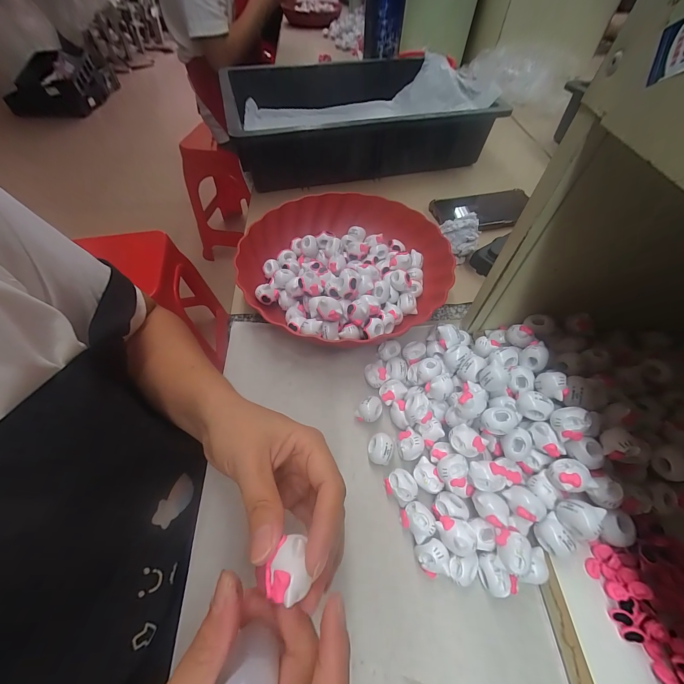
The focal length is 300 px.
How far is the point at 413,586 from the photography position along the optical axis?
0.22 meters

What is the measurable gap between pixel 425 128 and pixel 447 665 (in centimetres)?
60.2

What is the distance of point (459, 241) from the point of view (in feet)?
1.27

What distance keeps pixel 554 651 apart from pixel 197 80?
1396mm

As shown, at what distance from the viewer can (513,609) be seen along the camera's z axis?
21.0 cm

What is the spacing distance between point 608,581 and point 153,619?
0.31 meters

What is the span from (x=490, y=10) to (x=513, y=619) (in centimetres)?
124.4

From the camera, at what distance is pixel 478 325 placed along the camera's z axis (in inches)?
12.35

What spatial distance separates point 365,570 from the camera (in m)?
0.22

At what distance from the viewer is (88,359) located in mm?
199

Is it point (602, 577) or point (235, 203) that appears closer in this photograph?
point (602, 577)

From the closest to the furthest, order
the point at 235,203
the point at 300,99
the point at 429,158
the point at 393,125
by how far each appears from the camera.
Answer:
the point at 393,125
the point at 429,158
the point at 300,99
the point at 235,203

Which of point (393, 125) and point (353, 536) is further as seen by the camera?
point (393, 125)

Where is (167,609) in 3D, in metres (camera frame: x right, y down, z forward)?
(-0.119, 0.182, 0.202)

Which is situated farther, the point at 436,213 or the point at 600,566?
the point at 436,213

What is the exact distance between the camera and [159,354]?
25.8cm

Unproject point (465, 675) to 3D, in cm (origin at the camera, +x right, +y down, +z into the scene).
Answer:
(8.0, 21.5, 19.2)

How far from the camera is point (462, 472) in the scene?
22.5 centimetres

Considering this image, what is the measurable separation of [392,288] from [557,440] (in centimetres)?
21.0

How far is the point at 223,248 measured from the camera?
1.41 metres

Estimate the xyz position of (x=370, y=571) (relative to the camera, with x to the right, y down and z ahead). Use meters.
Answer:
(0.021, 0.170, 0.220)

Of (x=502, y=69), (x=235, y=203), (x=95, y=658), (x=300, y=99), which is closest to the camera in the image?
(x=95, y=658)

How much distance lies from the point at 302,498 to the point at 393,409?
0.386ft
